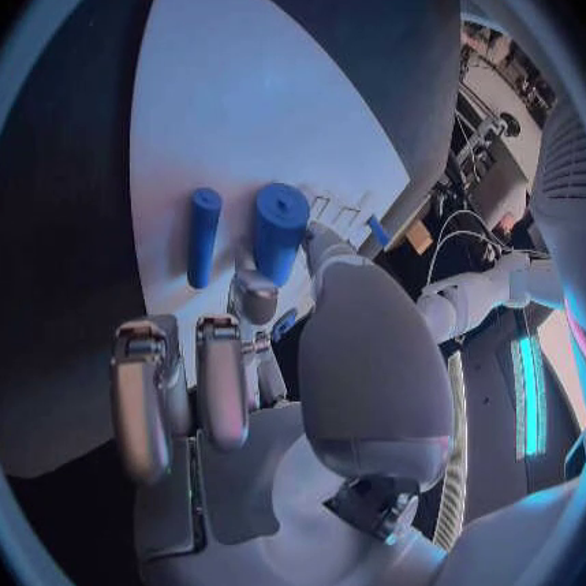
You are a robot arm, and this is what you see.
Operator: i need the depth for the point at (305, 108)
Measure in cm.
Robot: 8.0 centimeters.
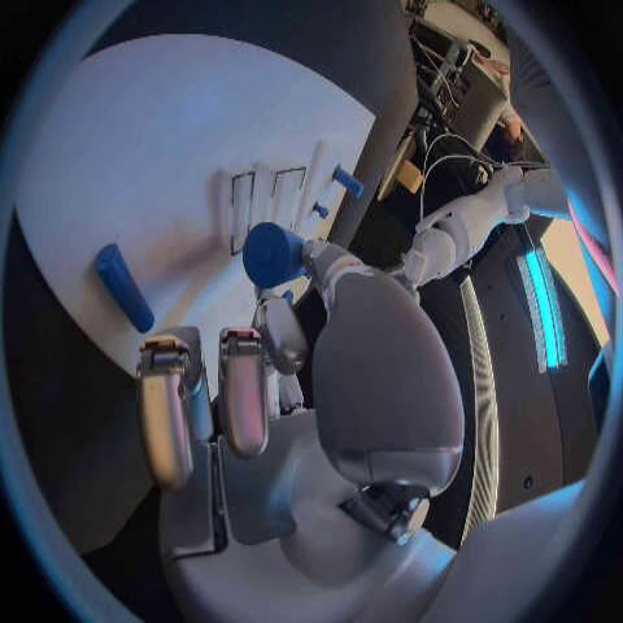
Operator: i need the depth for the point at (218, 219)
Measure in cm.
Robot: 11.1 centimeters.
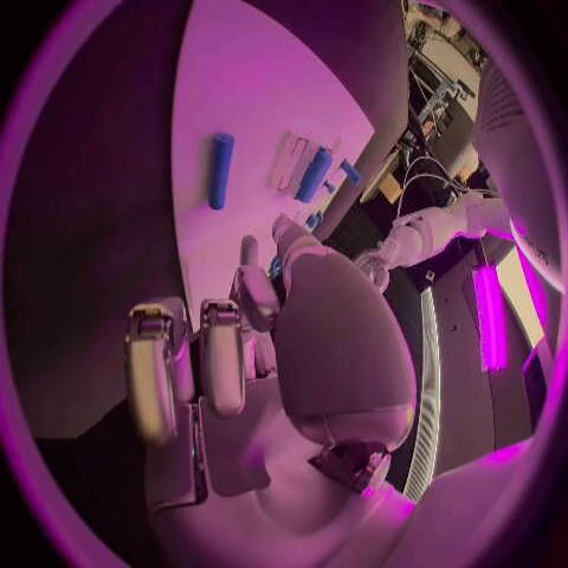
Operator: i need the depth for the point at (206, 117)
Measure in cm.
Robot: 7.5 centimeters.
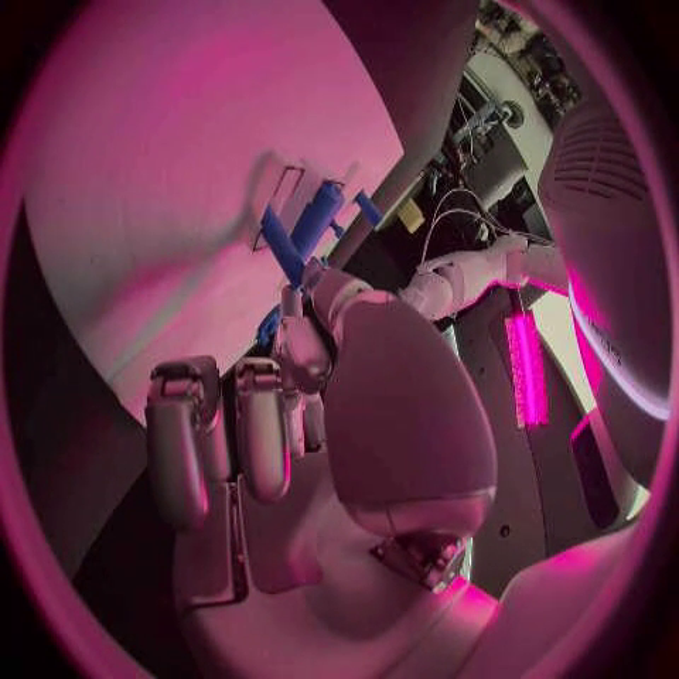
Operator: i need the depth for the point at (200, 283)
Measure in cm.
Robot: 11.0 centimeters.
